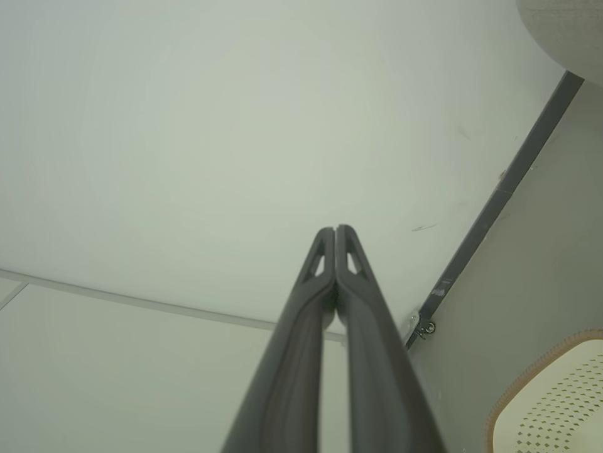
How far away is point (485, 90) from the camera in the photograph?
639 millimetres

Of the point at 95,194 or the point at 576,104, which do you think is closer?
the point at 576,104

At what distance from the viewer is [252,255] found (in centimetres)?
92.7

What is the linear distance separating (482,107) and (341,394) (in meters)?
0.831

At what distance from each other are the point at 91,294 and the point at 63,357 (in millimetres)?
243

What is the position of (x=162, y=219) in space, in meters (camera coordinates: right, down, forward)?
(-0.370, -0.019, 0.865)

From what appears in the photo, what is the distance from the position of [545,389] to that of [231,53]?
798 millimetres

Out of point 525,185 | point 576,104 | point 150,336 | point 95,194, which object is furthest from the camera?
point 150,336

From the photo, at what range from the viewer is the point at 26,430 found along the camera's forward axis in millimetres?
685

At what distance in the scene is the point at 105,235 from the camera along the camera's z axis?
2.986 ft

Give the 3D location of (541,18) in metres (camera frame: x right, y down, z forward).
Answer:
(0.272, -0.237, 0.345)

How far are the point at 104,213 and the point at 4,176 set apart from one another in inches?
9.64

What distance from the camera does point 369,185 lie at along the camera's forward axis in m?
0.777

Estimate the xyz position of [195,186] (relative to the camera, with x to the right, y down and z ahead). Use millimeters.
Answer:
(-264, -99, 808)

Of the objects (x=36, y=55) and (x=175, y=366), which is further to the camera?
(x=175, y=366)

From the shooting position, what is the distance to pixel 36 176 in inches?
32.01

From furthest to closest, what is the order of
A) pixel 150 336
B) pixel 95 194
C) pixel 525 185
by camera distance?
pixel 150 336 > pixel 95 194 > pixel 525 185

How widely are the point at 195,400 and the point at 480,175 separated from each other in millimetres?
942

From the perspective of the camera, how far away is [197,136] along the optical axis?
73.6cm

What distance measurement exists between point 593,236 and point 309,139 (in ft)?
1.928

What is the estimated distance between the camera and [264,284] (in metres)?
0.987

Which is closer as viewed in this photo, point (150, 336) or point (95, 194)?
point (95, 194)

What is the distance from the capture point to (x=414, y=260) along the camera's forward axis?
2.927 feet
